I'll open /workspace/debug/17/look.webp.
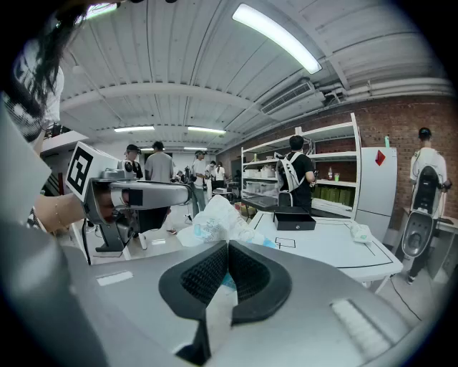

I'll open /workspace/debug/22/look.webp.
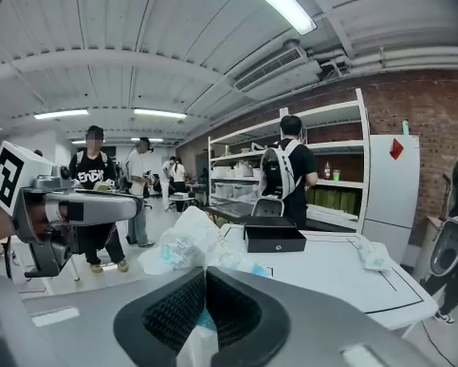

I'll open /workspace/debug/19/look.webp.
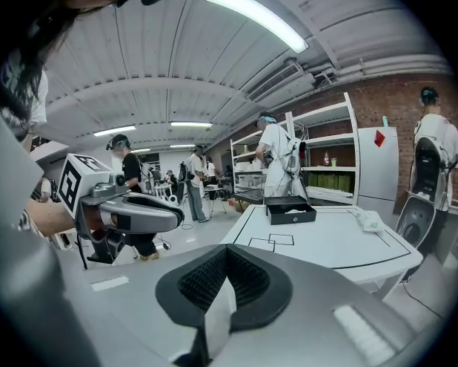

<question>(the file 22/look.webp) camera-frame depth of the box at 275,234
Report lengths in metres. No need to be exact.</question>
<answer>About 0.7 meters</answer>
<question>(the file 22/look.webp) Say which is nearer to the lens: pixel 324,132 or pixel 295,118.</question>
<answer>Pixel 295,118</answer>
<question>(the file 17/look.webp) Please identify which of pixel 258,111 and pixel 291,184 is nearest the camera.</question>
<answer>Pixel 291,184</answer>
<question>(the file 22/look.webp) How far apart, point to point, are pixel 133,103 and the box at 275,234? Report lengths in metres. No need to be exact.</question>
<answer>About 4.0 meters</answer>
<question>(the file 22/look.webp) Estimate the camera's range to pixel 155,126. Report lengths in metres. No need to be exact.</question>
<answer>About 4.4 meters</answer>
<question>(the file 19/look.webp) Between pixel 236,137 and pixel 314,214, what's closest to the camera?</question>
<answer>Pixel 314,214</answer>
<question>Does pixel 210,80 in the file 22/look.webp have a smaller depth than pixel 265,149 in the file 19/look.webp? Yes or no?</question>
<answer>No</answer>
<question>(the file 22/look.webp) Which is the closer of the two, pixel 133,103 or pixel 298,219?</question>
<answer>Pixel 298,219</answer>
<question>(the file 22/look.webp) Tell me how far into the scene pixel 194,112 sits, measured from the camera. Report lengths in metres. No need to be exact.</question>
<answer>About 3.9 meters</answer>
